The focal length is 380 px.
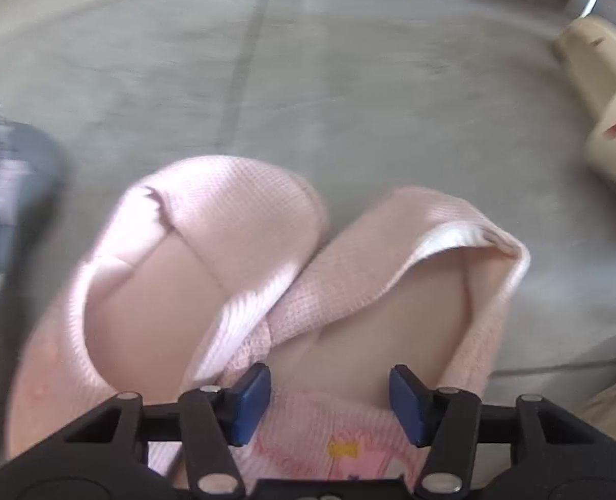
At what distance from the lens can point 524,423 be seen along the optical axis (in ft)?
0.219

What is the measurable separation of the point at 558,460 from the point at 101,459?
85mm

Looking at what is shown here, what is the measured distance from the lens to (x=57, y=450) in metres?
0.054

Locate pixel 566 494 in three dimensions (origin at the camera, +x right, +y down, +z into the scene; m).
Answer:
(0.042, 0.039, 0.041)

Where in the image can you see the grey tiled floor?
(389, 106)

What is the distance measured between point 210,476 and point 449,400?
0.197 feet

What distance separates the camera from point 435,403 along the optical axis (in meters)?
0.087

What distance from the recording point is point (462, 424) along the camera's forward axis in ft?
0.232

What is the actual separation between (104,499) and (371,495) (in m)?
0.044

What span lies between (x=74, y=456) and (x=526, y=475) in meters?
0.083

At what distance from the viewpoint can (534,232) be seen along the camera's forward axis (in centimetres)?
19.7

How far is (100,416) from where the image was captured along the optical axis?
0.239ft

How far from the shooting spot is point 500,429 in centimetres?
7.5

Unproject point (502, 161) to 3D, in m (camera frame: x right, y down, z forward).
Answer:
(0.125, -0.061, 0.219)

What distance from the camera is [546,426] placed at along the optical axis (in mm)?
68
